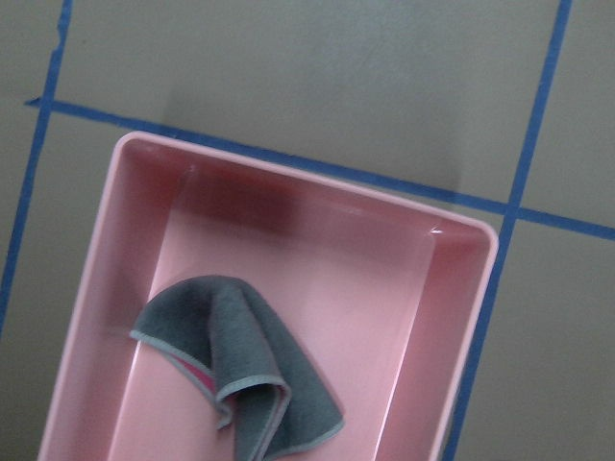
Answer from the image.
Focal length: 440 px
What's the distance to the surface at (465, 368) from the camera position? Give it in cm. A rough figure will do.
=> 38 centimeters
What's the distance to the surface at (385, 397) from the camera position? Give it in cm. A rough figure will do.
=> 38 centimeters
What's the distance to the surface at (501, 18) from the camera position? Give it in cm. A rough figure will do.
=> 37 centimeters
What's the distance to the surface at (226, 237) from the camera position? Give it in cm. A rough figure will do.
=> 38 centimeters
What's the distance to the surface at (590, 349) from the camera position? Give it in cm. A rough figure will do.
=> 37 centimeters
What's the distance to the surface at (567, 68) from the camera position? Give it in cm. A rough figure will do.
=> 37 centimeters
